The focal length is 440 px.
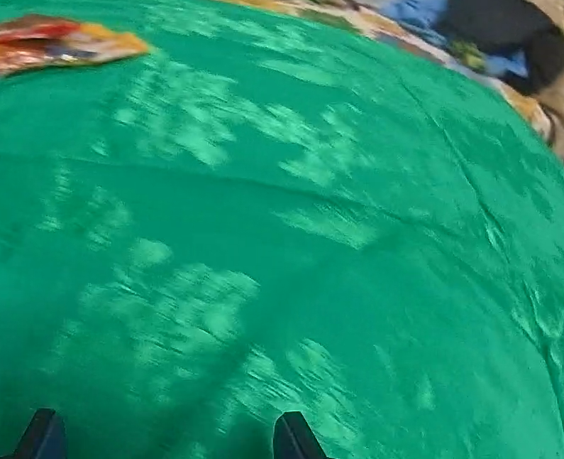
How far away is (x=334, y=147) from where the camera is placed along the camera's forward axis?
0.892 feet

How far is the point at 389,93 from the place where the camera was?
38.1 centimetres

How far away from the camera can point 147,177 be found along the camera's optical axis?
7.86 inches

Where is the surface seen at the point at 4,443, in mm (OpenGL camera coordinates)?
(-80, -62, -98)

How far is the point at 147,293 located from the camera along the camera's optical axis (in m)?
0.153

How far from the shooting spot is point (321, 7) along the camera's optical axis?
893 millimetres

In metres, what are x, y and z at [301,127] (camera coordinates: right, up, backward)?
(0.014, 0.065, -0.277)

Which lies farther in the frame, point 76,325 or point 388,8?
point 388,8

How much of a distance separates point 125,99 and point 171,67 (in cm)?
6.2

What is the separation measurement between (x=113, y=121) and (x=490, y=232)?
0.241 m

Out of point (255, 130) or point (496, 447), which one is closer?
point (496, 447)

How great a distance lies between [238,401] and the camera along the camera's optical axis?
13.5 centimetres

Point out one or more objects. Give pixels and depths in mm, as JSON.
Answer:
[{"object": "green tablecloth", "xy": [171, 276], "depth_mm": 162}, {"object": "orange snack packet", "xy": [22, 52], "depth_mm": 244}]

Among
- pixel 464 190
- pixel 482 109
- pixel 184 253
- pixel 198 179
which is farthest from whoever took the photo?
pixel 482 109

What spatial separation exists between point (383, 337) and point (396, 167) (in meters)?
0.140

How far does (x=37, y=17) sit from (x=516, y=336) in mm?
391

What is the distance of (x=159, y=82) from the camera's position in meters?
0.273

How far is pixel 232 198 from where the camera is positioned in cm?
20.5
